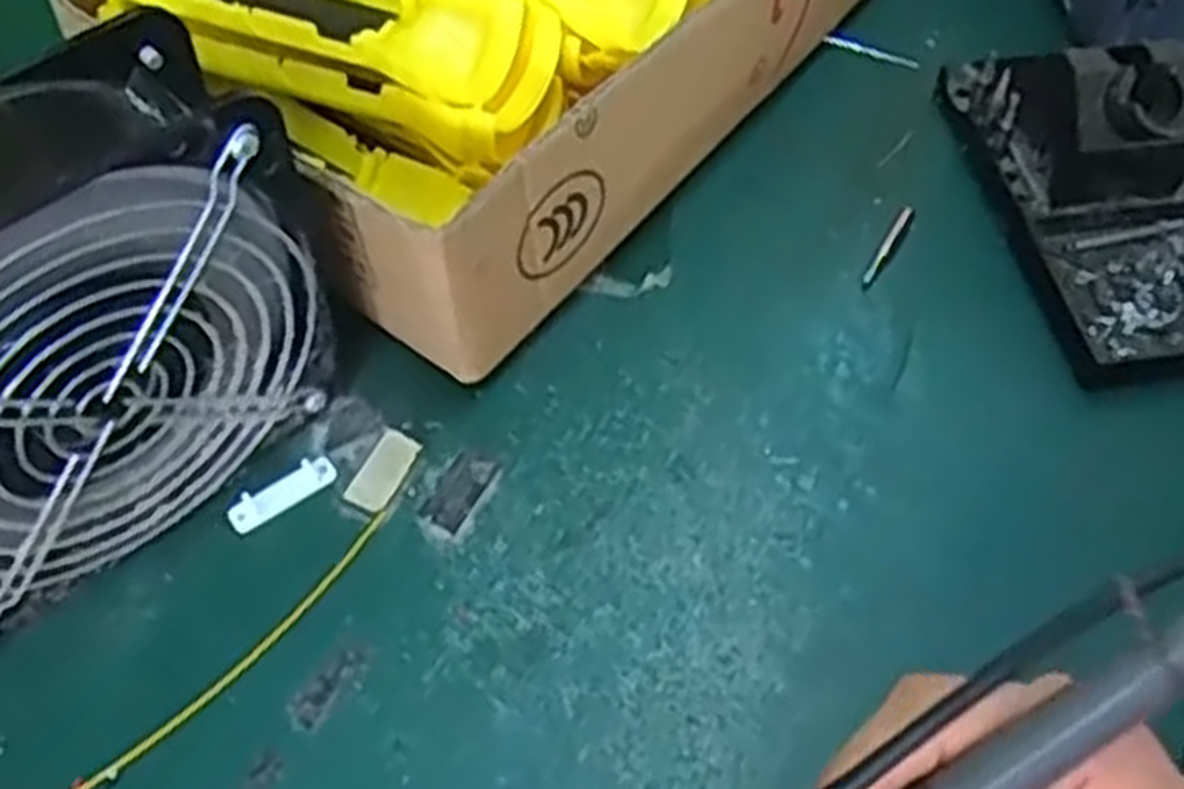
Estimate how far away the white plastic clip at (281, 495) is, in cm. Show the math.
Endpoints: (228, 523), (333, 463)
Real size ≈ 4.0 cm
Size in pixels = √((333 - 228)² + (523 - 463)²) = 121 px
Focal length ≈ 1220 px
Depth = focal length × real size / size in pixels = 1220 × 4.0 / 121 = 40.3 cm
